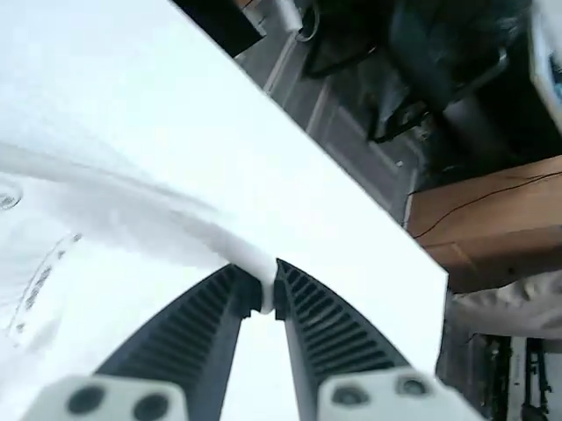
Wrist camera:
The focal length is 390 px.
please estimate depth for the white shirt near (176,232)

29.1 cm.

How far off is the spot at (267,286) from the spot at (223,69)?

29.5 cm.

Depth of the spot at (223,69) minus depth of the spot at (267,286)?

24.5 cm.

what depth is the spot at (94,159) at

27.5 cm.

how far behind the spot at (118,36), depth-wise, is the spot at (351,288)?

10.9 cm.

I'd like the distance from the camera to the table near (263,149).

38.1 cm.

